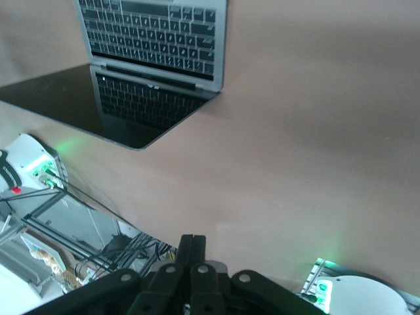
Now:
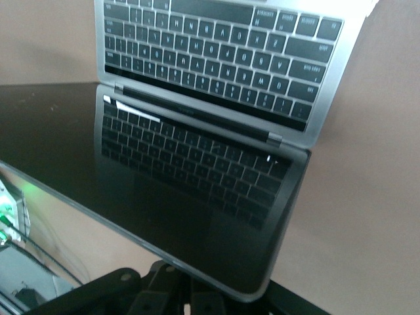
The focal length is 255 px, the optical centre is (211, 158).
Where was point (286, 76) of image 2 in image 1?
[195, 47]
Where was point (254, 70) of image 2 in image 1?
[178, 46]
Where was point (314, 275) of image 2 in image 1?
[245, 174]
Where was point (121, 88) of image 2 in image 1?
[105, 65]
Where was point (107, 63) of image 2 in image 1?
[92, 50]
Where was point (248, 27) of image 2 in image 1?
[168, 18]
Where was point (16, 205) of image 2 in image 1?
[54, 161]
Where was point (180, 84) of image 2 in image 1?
[139, 59]
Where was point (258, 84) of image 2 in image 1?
[182, 54]
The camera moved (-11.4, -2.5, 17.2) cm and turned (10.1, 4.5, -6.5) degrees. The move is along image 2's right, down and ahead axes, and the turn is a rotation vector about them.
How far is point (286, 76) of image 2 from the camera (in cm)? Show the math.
Same point in image 1: (195, 47)
Lens distortion: small
With the camera's turn undone = (195, 47) rotated by (-10.1, -4.5, 6.5) degrees = (186, 94)
Parallax in x = 186 - 286 = -100 px
Pixels from centre = 186 - 211 = -25 px
Depth = (focal length × move right - pixels from centre × move ahead) / parallax = (255 × (-11.4) - (-25) × 17.2) / (-100) = (-2907 - (-430)) / (-100) = -2477 / (-100) = 24.8 cm
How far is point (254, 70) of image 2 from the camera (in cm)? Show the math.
Same point in image 1: (178, 46)
Lens distortion: small
With the camera's turn undone = (178, 46) rotated by (-10.1, -4.5, 6.5) degrees = (170, 91)
Parallax in x = 170 - 254 = -84 px
Pixels from centre = 170 - 211 = -41 px
Depth = (focal length × move right - pixels from centre × move ahead) / parallax = (255 × (-11.4) - (-41) × 17.2) / (-84) = (-2907 - (-705.2)) / (-84) = -2201.8 / (-84) = 26.2 cm
